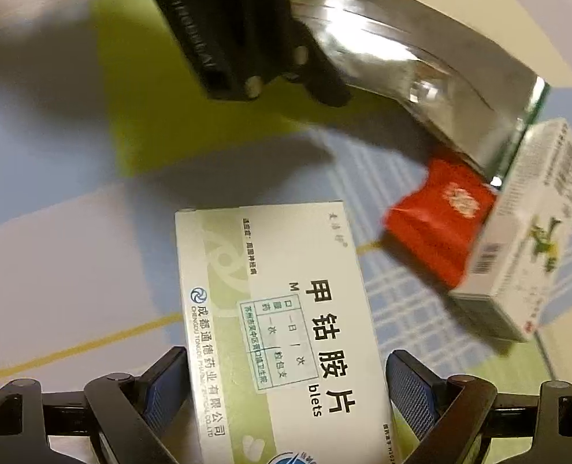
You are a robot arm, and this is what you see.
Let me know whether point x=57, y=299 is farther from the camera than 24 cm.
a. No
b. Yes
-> a
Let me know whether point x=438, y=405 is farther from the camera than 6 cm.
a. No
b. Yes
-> b
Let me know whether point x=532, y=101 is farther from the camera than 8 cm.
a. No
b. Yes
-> b
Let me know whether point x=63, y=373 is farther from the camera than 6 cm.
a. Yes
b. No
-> a
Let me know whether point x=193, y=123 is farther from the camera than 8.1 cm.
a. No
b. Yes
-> b
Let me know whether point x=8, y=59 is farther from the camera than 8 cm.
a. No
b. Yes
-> b
